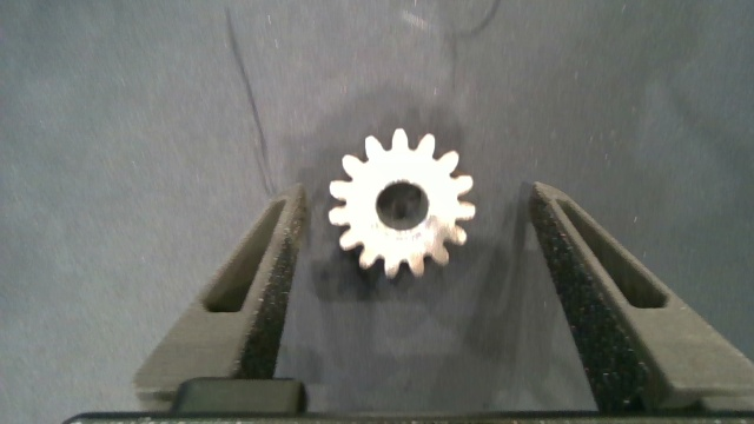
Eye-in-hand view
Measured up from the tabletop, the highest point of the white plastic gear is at 1.0 in.
